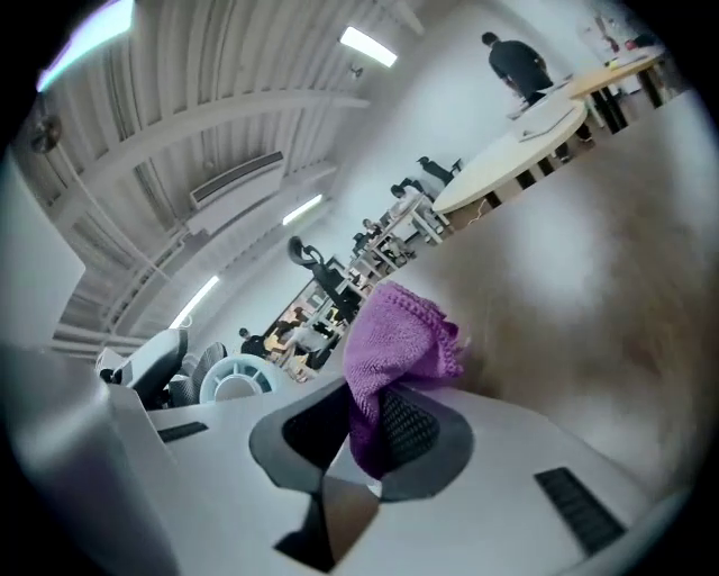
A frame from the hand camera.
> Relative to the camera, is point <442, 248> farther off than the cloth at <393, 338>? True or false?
True.
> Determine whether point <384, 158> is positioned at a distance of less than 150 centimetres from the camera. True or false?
False.
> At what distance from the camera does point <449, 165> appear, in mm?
2465 millimetres.
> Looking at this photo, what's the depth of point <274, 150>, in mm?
The camera is 1931 millimetres from point <274, 150>.
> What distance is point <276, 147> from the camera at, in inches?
Point <276, 147> sits about 76.0 inches away.
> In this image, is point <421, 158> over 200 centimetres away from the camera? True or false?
True.
